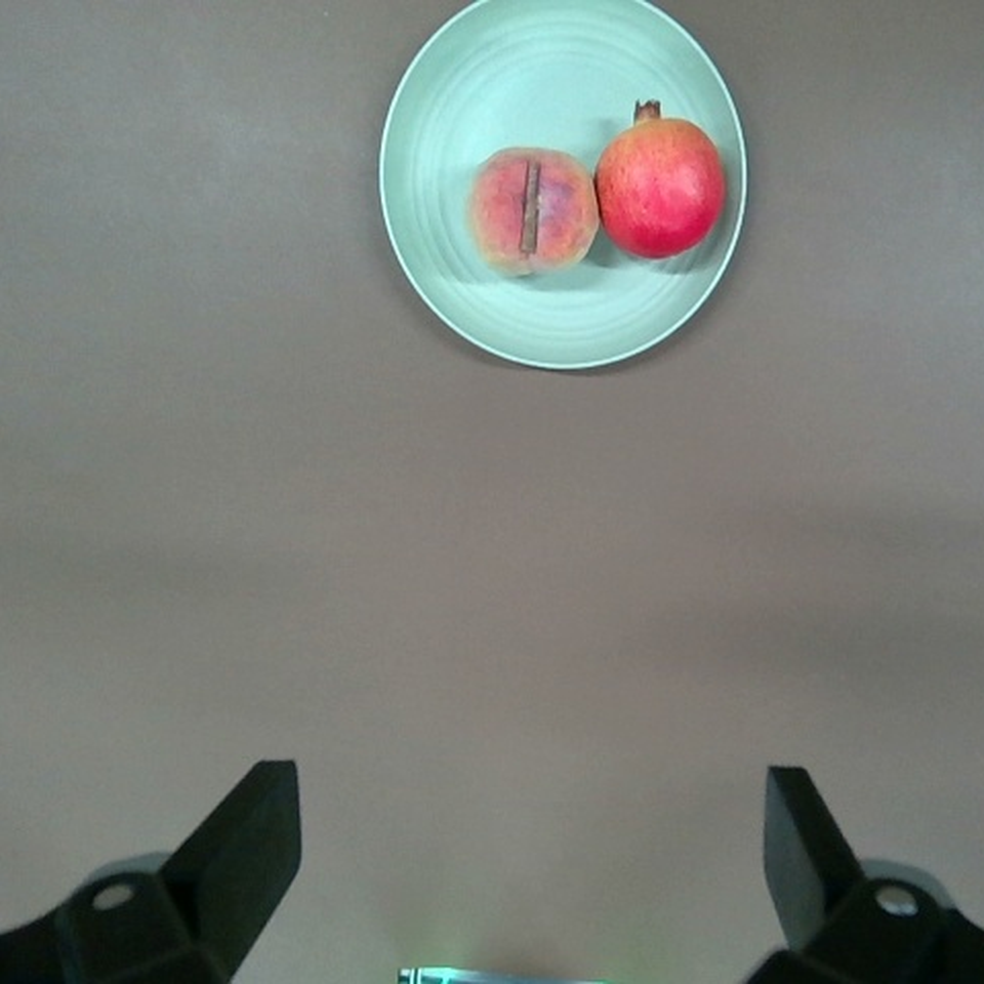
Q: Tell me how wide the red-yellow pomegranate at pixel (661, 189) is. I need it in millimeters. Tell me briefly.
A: Roughly 76 millimeters.
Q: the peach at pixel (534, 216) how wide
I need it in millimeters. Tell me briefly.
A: About 75 millimeters.
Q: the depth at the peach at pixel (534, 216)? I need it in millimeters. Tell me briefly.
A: Somewhere near 450 millimeters.
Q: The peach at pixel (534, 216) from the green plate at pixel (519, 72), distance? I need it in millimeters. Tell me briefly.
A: Roughly 115 millimeters in a straight line.
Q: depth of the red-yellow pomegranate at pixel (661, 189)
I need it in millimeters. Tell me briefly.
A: Approximately 449 millimeters.
